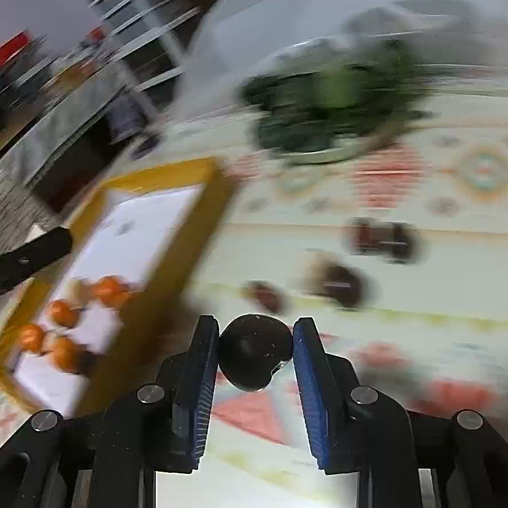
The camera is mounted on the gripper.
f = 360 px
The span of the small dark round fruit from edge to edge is 2 centimetres.
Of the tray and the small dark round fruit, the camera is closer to the small dark round fruit.
